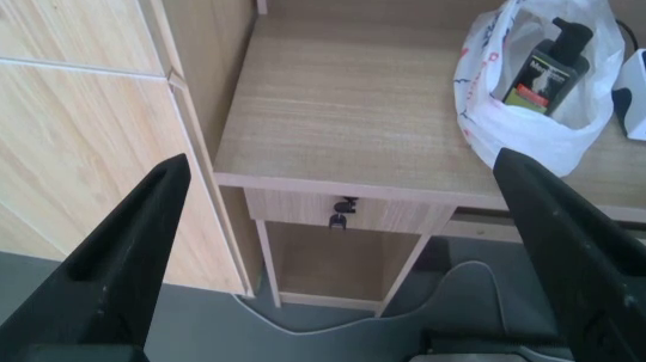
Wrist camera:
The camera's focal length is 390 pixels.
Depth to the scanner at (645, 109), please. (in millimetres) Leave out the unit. 497
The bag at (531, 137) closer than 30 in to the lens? Yes
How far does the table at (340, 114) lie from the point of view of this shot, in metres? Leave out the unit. 0.520
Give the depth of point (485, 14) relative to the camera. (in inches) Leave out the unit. 23.5
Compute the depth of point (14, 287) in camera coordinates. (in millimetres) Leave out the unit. 1062
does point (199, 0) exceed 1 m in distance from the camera No
